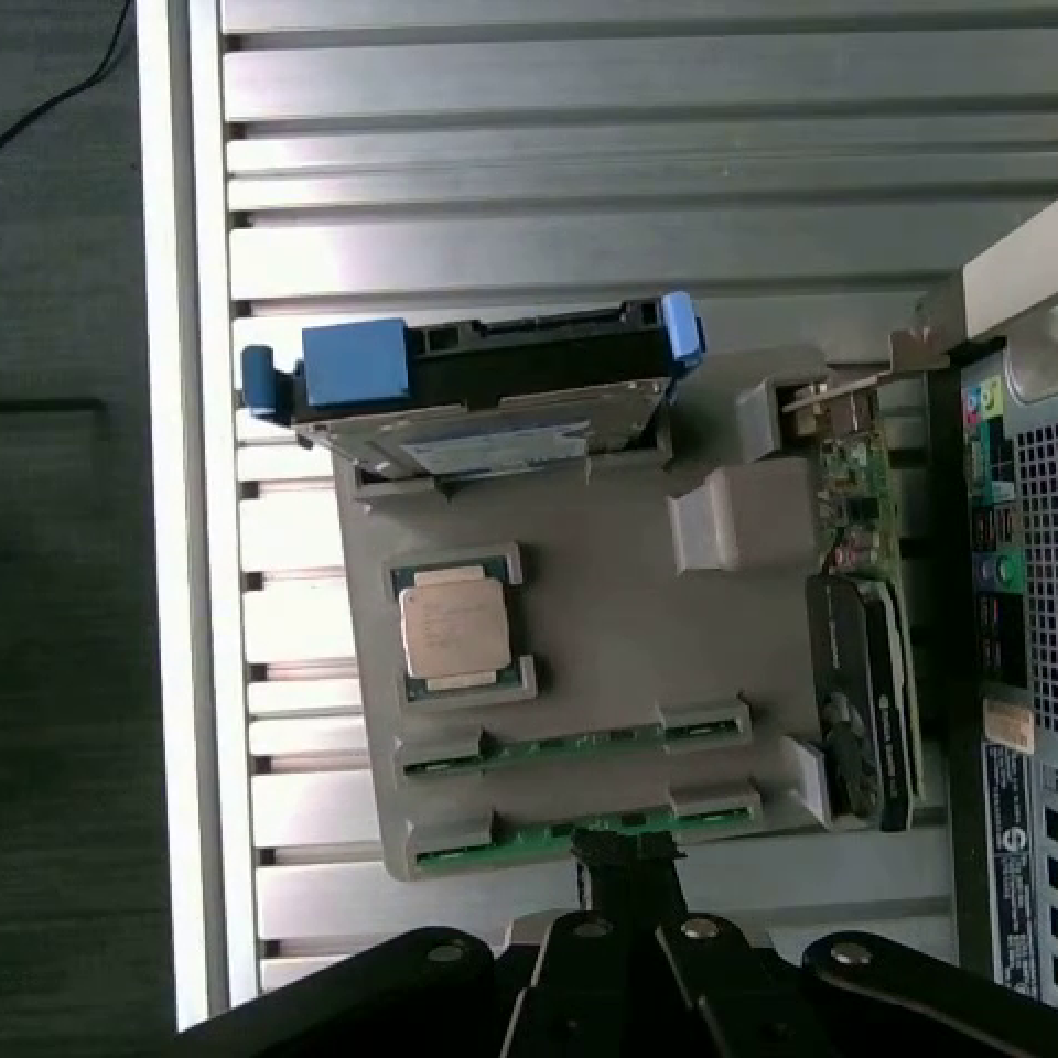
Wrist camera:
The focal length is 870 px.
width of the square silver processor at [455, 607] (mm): 44
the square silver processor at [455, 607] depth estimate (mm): 357
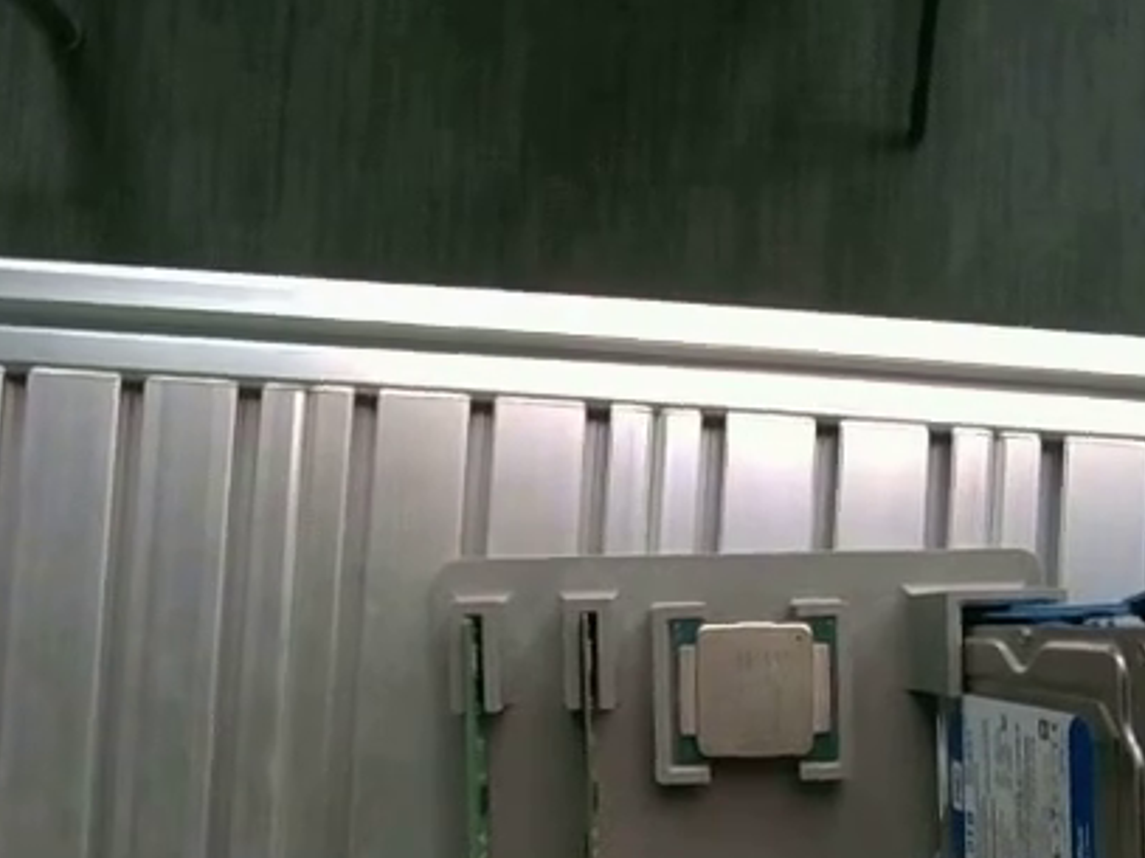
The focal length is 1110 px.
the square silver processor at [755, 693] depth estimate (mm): 359
